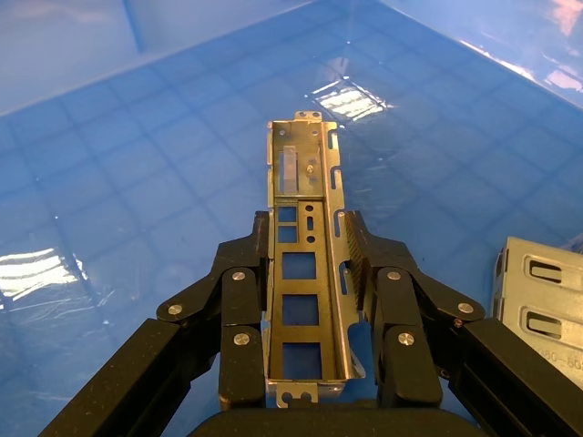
3D distance between point (461,248) and point (90,407) - 6.8 in
point (461,248) or point (404,387) in front - point (404,387)
extra camera distance point (578,325) compared to point (90,407) - 3.0 in
point (479,130) distance from lens - 9.6 in
point (418,76) camera distance - 10.9 in
depth reading for point (87,30) - 9.7 in
